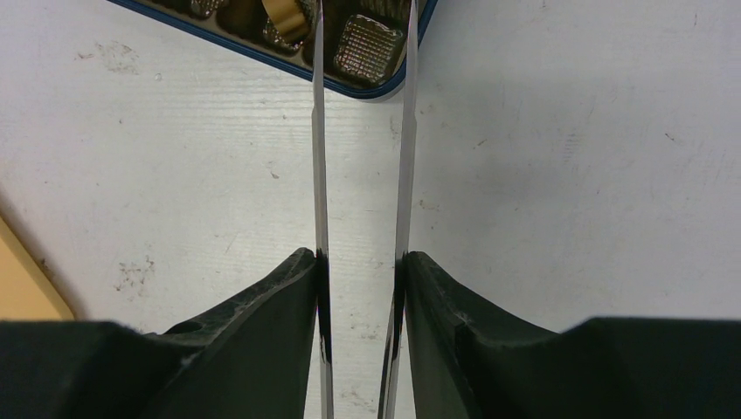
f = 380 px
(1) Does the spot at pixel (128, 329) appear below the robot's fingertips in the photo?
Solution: yes
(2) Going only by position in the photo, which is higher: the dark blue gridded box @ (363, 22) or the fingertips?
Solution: the dark blue gridded box @ (363, 22)
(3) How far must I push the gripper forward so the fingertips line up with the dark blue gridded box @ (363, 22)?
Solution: around 131 mm
